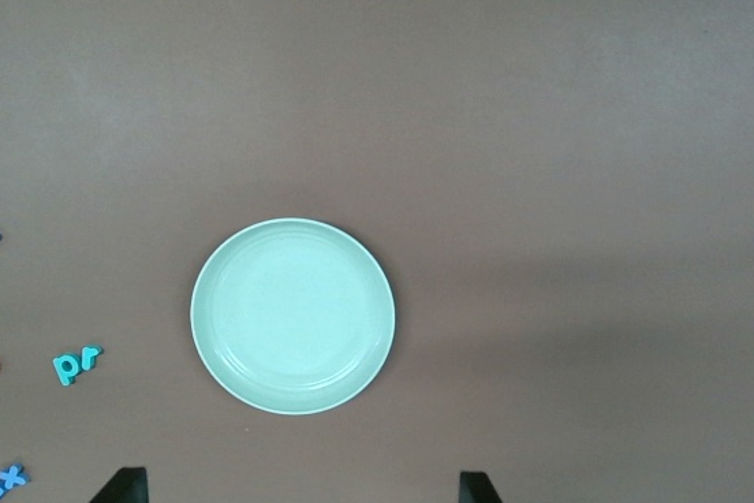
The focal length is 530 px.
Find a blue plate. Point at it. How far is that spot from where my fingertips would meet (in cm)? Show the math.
Where the fingertips would meet: pixel (308, 483), depth ≈ 16.4 cm
Blue plate: pixel (292, 305), depth ≈ 53.1 cm
Ahead = object depth - fingertip depth = 53.1 - 16.4 = 36.7 cm
Right of the fingertips ≈ -4.0 cm
Down from the fingertips ≈ -4.5 cm
Straight-line distance = sqrt(ahead^2 + right^2 + down^2) = sqrt(36.7^2 + (-4.0)^2 + (-4.5)^2) = 37.2 cm
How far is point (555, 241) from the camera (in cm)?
52.1
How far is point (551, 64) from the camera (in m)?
0.48
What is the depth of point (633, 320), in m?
0.54
